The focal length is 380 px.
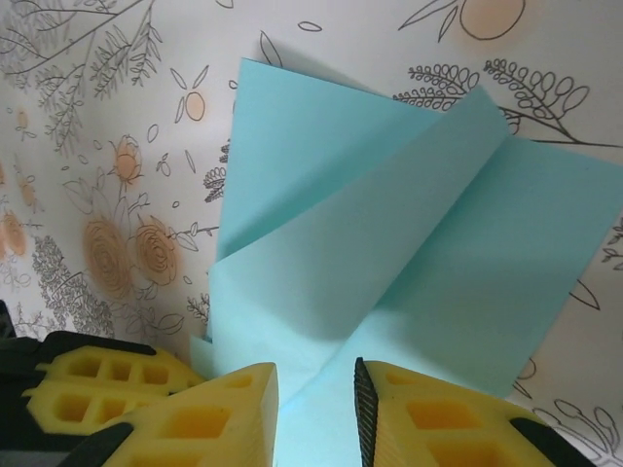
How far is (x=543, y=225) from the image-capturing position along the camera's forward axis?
78mm

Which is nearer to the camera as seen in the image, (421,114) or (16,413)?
(421,114)

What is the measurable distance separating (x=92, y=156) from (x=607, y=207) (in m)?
0.18

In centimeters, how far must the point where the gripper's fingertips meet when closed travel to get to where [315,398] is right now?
3.7

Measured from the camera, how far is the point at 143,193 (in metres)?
0.15

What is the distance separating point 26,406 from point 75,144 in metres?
0.11

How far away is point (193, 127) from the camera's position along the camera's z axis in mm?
128

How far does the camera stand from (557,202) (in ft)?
0.25

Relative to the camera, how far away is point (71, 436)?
0.359 feet

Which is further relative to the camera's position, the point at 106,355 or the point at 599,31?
the point at 106,355

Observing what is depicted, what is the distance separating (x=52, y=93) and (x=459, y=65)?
0.18 meters

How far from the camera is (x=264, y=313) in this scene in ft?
0.39

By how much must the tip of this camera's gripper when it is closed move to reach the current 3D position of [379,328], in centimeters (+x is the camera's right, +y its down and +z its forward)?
(1.7, -0.9, 1.2)

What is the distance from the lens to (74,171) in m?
0.18

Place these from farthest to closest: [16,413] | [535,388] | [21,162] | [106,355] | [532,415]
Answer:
[21,162]
[106,355]
[16,413]
[535,388]
[532,415]

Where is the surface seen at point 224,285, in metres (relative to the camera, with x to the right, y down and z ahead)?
(-0.030, 0.017, 0.125)

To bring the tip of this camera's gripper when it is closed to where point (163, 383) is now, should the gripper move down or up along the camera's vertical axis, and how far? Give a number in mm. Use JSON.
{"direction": "down", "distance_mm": 24}

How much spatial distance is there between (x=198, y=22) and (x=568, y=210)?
0.11 m

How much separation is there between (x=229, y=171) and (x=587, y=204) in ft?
0.31

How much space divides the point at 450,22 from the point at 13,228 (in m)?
0.27

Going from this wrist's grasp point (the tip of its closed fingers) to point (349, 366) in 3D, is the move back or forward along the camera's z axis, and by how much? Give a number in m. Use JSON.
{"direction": "forward", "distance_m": 0.021}

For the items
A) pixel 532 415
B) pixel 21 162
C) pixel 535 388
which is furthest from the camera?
pixel 21 162

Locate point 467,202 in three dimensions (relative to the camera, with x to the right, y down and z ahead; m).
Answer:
(0.034, -0.007, 0.085)

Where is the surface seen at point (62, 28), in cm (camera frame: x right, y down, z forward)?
(-10.4, -8.5, 15.6)

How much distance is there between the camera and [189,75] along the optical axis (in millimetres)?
123

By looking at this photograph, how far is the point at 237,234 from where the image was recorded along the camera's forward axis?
12.7cm

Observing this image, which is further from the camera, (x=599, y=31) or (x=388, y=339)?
(x=388, y=339)
